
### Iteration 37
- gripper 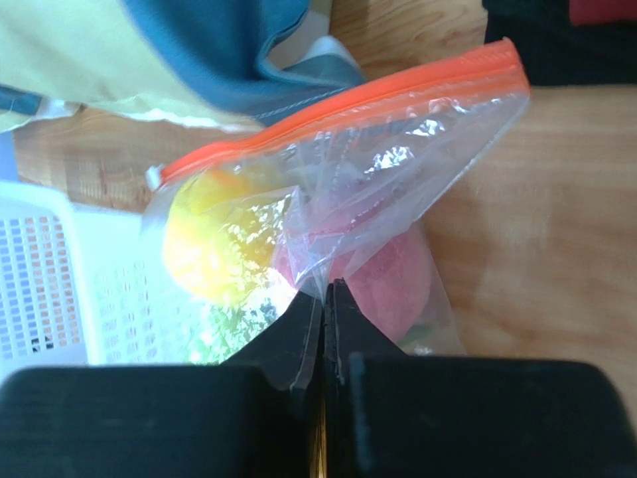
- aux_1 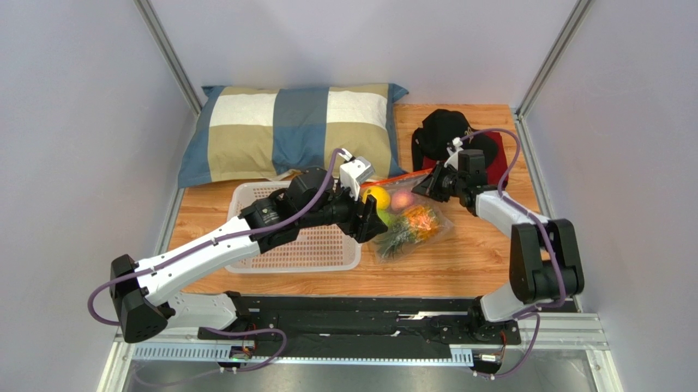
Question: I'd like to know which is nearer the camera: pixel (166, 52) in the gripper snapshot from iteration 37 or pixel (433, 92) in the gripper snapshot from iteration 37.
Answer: pixel (433, 92) in the gripper snapshot from iteration 37


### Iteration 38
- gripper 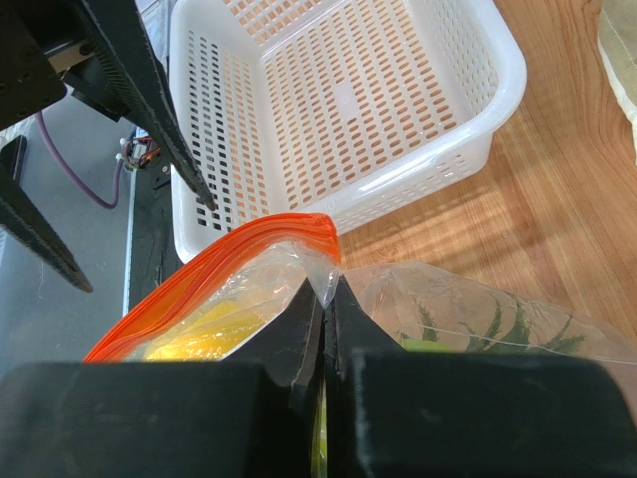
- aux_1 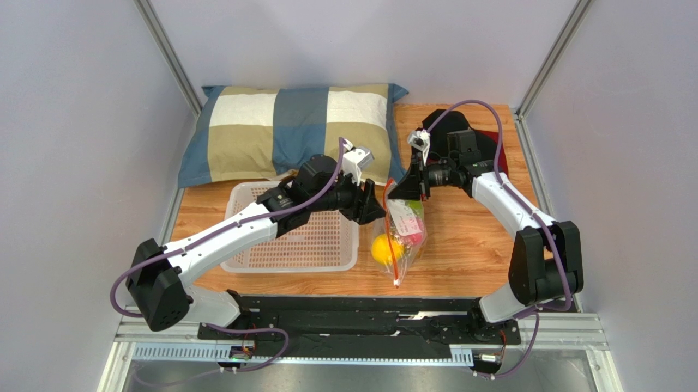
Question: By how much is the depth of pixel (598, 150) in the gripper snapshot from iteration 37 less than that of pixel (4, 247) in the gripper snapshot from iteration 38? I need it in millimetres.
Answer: 592 mm

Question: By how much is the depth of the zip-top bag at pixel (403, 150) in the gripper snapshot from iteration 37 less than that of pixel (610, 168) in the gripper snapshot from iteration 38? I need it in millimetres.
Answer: 142 mm

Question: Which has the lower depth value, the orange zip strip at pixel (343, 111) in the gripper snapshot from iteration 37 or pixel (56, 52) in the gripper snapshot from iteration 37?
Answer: the orange zip strip at pixel (343, 111) in the gripper snapshot from iteration 37

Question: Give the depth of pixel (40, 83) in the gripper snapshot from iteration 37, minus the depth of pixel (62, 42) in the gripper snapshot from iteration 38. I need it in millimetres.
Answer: 90 mm

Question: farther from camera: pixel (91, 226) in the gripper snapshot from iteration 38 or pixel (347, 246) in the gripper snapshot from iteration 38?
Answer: pixel (91, 226) in the gripper snapshot from iteration 38

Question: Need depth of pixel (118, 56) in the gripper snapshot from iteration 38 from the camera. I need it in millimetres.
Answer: 137 mm

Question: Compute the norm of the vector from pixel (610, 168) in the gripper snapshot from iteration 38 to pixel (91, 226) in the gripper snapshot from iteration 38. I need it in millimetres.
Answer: 616 mm

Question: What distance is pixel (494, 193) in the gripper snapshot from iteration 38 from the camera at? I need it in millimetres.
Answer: 318 mm

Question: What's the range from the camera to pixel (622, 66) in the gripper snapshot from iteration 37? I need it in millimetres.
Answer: 140 mm

